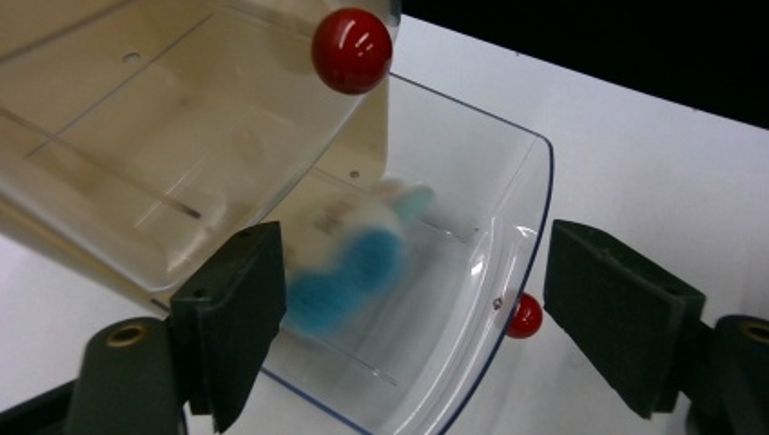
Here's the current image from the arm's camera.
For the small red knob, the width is 1.1 cm.
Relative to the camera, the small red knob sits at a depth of 14.1 cm.
